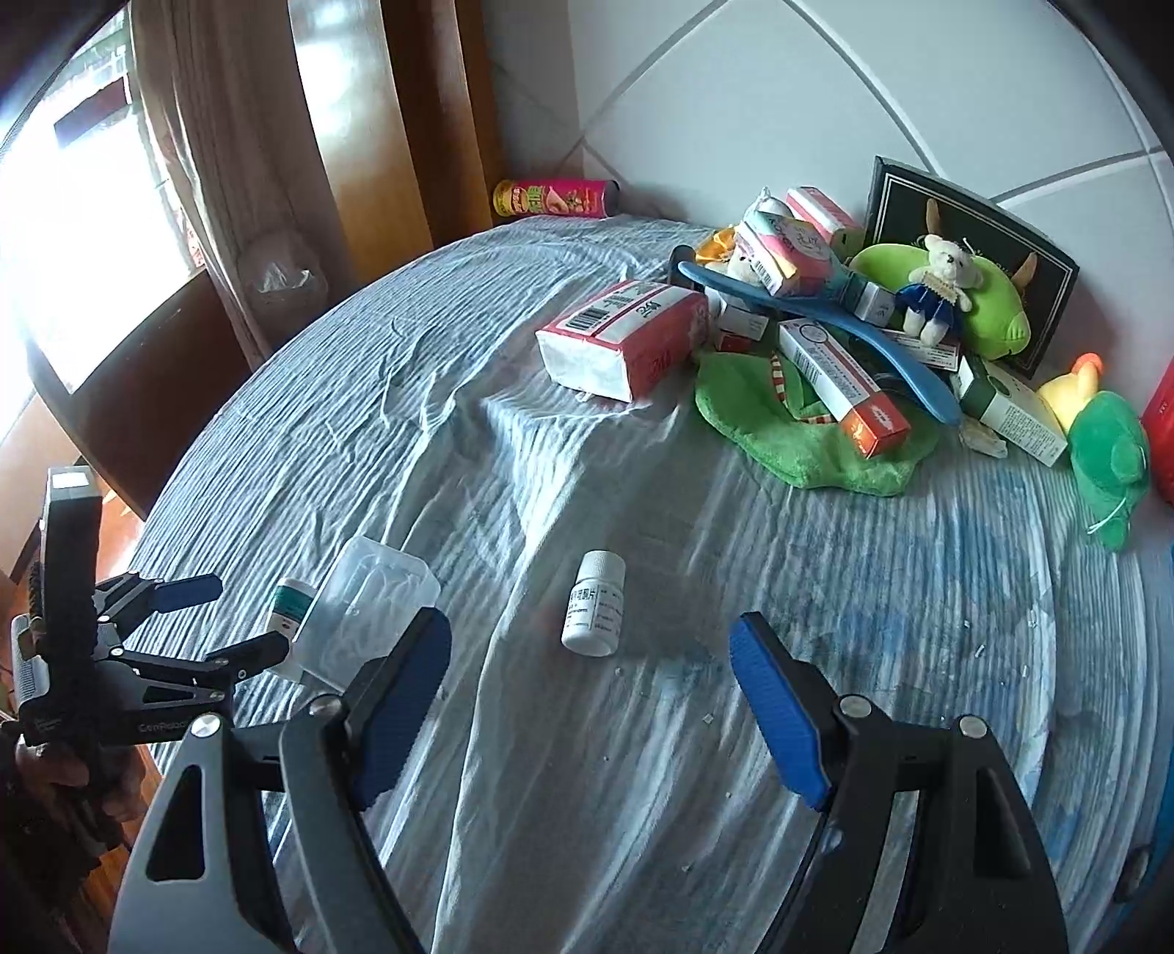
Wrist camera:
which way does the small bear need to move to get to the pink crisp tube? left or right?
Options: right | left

left

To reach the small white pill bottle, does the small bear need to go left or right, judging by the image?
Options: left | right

left

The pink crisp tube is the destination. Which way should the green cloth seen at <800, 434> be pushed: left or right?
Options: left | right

left

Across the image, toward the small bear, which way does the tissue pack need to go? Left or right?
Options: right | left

right

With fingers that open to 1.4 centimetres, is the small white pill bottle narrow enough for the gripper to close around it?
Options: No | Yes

No

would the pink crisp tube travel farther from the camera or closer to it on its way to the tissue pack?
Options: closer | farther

closer

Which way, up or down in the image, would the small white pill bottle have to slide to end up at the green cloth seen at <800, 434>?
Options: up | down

up

